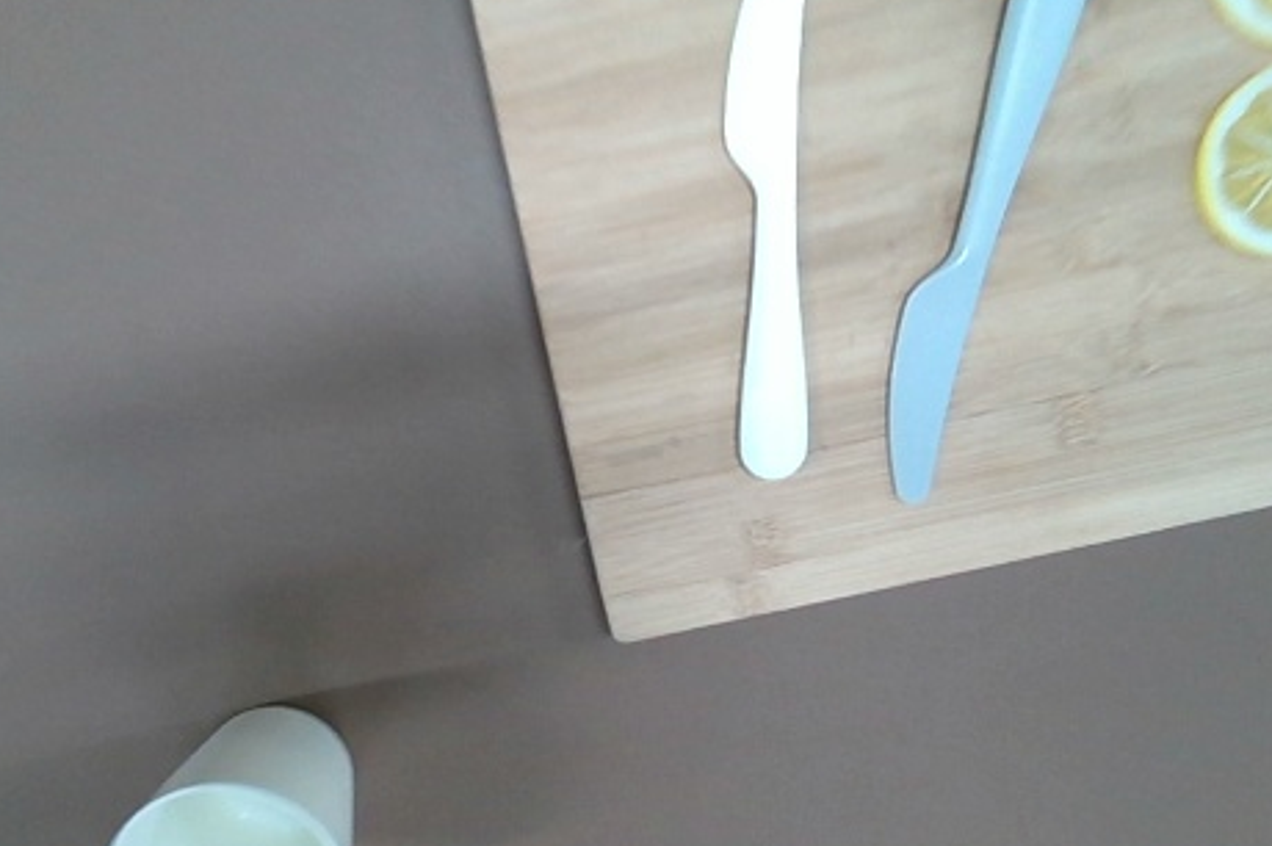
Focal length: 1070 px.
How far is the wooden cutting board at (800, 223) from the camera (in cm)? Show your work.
Real span: about 21.4 cm
Edge pixels: (534, 281), (1196, 138)
Apparent span = sqrt((1196 - 534)^2 + (281 - 138)^2) = 677 px
Depth = focal length * real span / apparent span = 1070 * 21.4 / 677 = 33.8 cm
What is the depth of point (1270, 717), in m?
0.398
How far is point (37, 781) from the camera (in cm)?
41.6
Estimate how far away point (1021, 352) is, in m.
0.353
